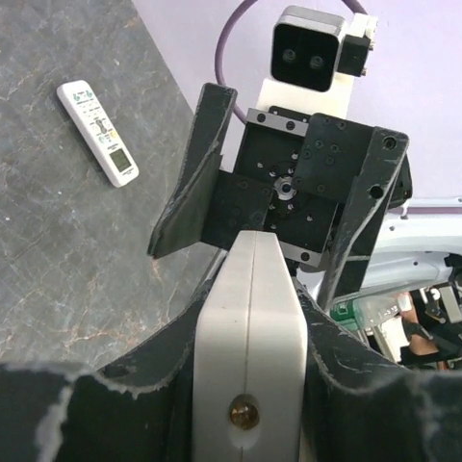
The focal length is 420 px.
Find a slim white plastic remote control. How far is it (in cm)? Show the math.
Location: (75, 95)
Endpoints: (68, 82), (129, 181)
Apparent size = √((129 − 68)² + (181 − 82)²) = 116 px
Physical size ≈ 13.1 cm
Distance = focal length × physical size ÷ apparent size = 420 × 13.1 ÷ 116 = 47.4 cm
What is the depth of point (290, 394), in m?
0.070
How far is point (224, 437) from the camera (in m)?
0.072
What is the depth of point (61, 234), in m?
0.429
